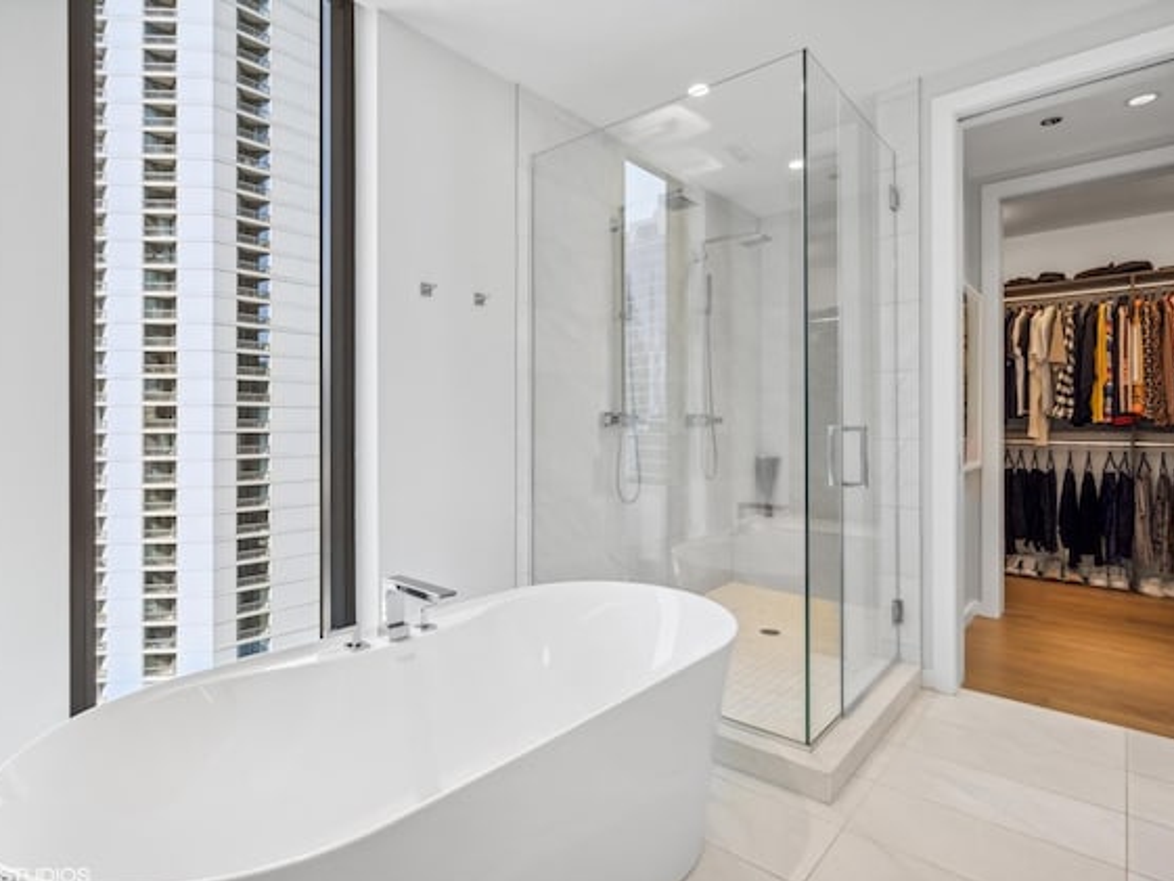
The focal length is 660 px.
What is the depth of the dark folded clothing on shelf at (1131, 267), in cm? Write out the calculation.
Endpoints: (1115, 267), (1153, 265)
Real size ≈ 24.7 cm
Size in the image = √((1153 - 1115)² + (267 - 265)²) = 38 px
Depth = focal length · real size / size in the image = 660 · 24.7 / 38 = 429.0 cm
